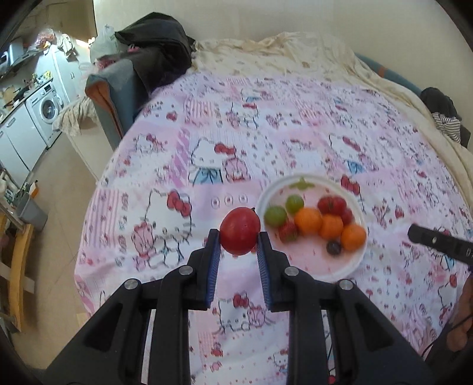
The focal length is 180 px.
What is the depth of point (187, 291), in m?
0.069
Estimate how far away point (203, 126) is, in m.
0.405
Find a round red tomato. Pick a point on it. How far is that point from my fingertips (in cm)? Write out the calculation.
Where the fingertips would meet: at (237, 237), depth: about 13.1 cm
Round red tomato: at (240, 230), depth: about 11.6 cm
Forward = object depth - fingertip depth = 11.6 - 13.1 = -1.5 cm
Right of the fingertips: about 0.2 cm
Down from the fingertips: about -0.9 cm
Straight-line distance = sqrt(forward^2 + right^2 + down^2) = sqrt((-1.5)^2 + 0.2^2 + (-0.9)^2) = 1.8 cm
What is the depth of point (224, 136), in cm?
39.3
